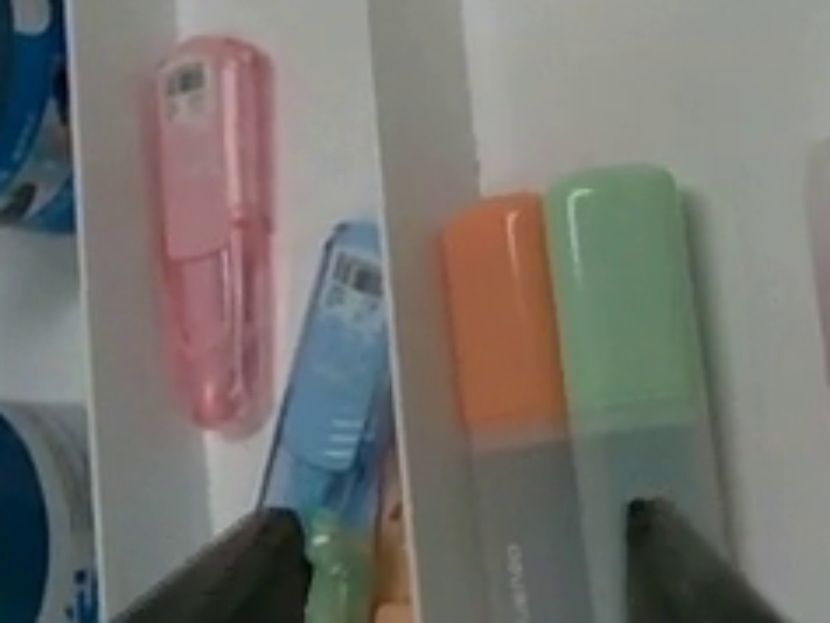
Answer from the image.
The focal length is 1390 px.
Nudging the pink highlighter at pixel (211, 225) so it sits further from the image's vertical centre line means moving it which way, right or left? left
If the photo were cut along a vertical line running between the blue highlighter at pixel (327, 386) and the mint green highlighter at pixel (621, 330), which piece would hold the blue highlighter at pixel (327, 386), the right or left one? left
Which side of the photo, top or bottom, should a crop start from so that the blue highlighter at pixel (327, 386) disappears before the pink highlighter at pixel (211, 225)? bottom
If motion from the mint green highlighter at pixel (621, 330)'s position to the pink highlighter at pixel (211, 225)'s position continued one more equal step, would it end up to the right or left of the pink highlighter at pixel (211, 225)? left
Would moving the orange highlighter at pixel (502, 386) rightward in the camera view bring it horizontally closer to the blue highlighter at pixel (327, 386)? no
